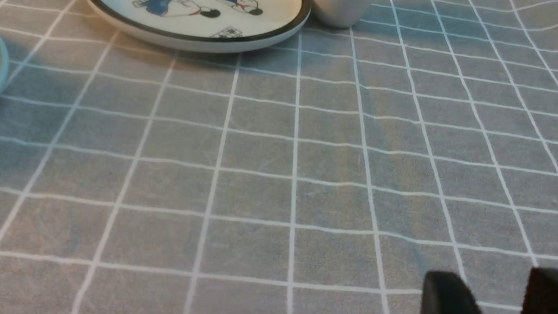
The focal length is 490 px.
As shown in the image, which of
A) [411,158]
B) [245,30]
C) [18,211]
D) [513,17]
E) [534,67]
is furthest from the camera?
[513,17]

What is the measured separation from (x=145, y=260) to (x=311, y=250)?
8.9cm

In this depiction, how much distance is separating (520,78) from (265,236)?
1.094 ft

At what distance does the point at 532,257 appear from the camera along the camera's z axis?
29.9 centimetres

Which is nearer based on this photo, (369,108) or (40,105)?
(40,105)

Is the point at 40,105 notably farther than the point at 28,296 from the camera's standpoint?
Yes

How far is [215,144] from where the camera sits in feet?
1.102

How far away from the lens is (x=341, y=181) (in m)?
0.326

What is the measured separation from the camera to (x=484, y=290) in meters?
0.274

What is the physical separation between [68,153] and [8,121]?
48mm

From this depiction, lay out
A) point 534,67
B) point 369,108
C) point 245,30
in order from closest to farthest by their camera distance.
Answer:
point 369,108 < point 245,30 < point 534,67

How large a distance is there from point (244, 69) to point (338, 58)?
0.092 m

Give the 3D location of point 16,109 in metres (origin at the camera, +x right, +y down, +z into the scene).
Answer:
(-0.167, -0.030, 0.331)

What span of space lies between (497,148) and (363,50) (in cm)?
15.8

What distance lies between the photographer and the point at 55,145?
312 millimetres

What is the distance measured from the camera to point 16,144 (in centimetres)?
30.8

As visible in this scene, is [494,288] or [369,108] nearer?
[494,288]

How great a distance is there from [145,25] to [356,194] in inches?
9.21

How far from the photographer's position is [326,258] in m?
0.276

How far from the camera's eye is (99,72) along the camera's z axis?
376mm

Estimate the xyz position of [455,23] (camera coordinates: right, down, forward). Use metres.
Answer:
(0.196, -0.149, 0.545)

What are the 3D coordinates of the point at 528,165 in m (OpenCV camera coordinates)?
(0.192, 0.007, 0.370)

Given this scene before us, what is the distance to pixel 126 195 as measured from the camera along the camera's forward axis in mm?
291
